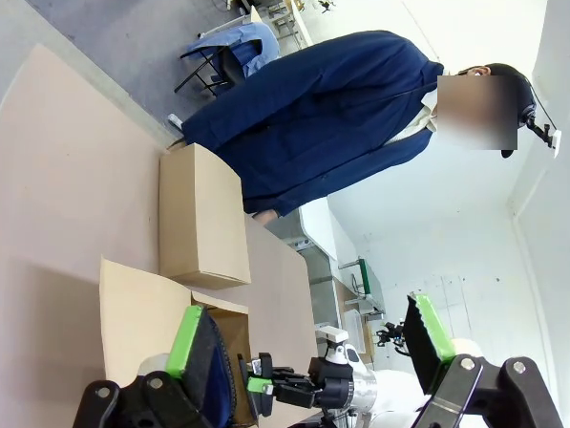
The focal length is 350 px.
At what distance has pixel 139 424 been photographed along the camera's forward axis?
0.088 metres

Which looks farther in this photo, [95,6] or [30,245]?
[95,6]

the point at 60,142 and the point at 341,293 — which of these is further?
the point at 341,293

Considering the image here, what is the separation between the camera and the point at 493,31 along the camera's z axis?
2525 millimetres

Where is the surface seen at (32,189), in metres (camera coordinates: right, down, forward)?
(-0.327, -0.033, 0.365)

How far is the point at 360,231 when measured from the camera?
3.894 meters

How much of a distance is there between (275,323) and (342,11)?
3272mm

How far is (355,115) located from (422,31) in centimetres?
276.5

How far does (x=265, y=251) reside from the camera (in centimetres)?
102.5

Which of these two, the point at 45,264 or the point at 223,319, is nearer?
the point at 45,264

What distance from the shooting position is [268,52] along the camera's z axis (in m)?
2.330

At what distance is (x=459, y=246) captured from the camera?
347.4 cm

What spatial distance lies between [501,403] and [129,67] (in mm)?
2106

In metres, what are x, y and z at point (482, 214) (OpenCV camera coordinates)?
(2.281, -0.002, 3.558)

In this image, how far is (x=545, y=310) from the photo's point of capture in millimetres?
2754

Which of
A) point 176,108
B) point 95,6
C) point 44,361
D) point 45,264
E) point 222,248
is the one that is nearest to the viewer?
point 44,361

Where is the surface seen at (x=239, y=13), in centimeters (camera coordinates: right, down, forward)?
(-54.7, -235.3, 358.9)

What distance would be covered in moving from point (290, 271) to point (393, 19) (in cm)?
293.1

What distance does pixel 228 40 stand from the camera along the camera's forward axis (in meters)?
2.140

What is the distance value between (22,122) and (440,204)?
379.2 centimetres

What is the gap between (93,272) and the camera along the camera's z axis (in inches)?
17.09

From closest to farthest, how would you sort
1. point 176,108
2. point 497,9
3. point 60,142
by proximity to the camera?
point 60,142 < point 176,108 < point 497,9

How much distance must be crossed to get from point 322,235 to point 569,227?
2.482m
